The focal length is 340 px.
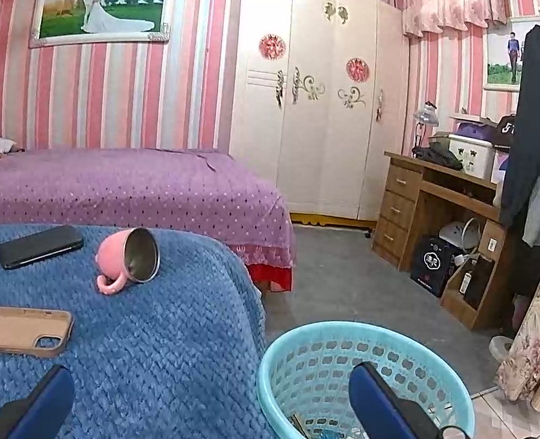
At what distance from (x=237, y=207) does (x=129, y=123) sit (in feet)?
7.08

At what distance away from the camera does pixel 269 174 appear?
267.7 centimetres

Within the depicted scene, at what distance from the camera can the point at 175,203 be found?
114.7cm

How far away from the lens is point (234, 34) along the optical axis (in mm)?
2622

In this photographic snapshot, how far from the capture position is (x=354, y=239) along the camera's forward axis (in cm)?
266.9

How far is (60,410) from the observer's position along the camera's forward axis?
3.10 inches

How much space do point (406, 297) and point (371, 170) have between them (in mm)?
1436

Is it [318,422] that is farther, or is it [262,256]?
[262,256]

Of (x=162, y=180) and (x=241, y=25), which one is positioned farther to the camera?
(x=241, y=25)

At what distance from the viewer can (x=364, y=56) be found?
263.5cm

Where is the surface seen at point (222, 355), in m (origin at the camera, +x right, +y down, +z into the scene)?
(-0.047, 0.140, 0.327)

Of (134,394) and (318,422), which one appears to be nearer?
(134,394)

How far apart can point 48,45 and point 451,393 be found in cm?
354.7

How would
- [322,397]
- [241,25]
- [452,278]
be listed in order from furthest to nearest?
[241,25] → [452,278] → [322,397]

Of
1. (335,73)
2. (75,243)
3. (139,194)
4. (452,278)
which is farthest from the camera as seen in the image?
(335,73)

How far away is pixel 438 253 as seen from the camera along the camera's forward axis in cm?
189.2

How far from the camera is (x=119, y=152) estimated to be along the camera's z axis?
233.3 cm

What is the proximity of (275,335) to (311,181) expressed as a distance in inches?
69.20

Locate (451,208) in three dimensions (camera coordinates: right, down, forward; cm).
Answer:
(122.5, -11.1, 203.0)

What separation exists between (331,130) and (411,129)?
2.716 feet

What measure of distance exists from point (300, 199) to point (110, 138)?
1796mm

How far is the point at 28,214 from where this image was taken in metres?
0.99

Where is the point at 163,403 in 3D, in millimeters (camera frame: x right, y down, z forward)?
(-87, 156, 245)
